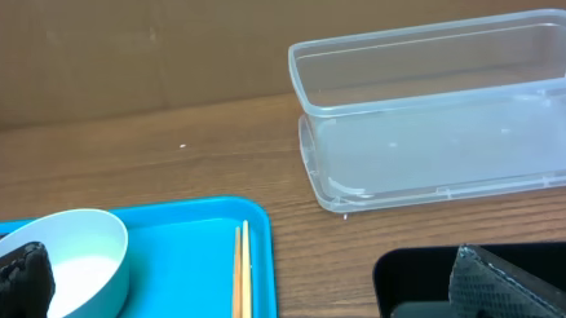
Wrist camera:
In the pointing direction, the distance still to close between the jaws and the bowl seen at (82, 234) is 20.8 centimeters.
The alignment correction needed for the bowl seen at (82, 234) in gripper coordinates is 14.4 centimeters to the left and 17.2 centimeters down.
